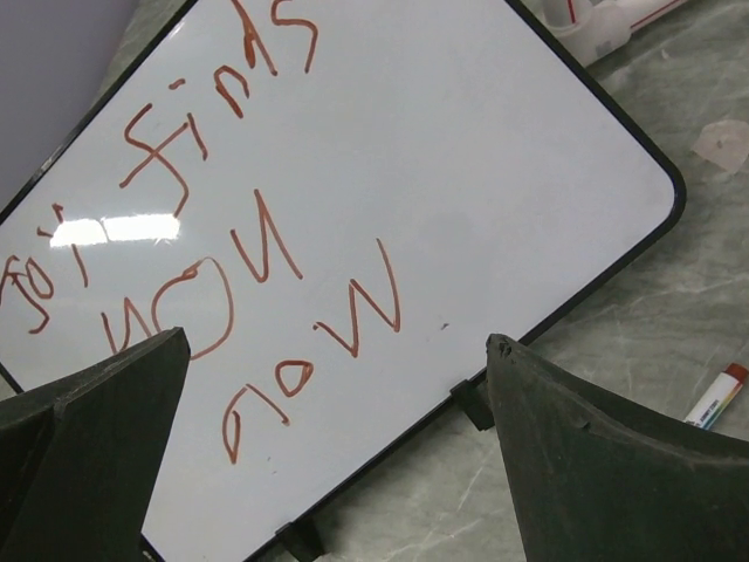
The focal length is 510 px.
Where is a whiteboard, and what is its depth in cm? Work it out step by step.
Position in the image: (445, 184)
Edge pixels: (151, 50), (447, 396)
Size in the image = √((447 - 151)² + (396 - 50)²) = 455 px
Actual size ≈ 29.0 cm
Distance = focal length · actual size / size in the image = 510 · 29.0 / 455 = 32.5 cm
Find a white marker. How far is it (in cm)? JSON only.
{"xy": [728, 383], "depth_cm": 26.8}
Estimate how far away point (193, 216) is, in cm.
33.0
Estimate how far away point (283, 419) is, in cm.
33.2
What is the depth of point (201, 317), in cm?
33.6
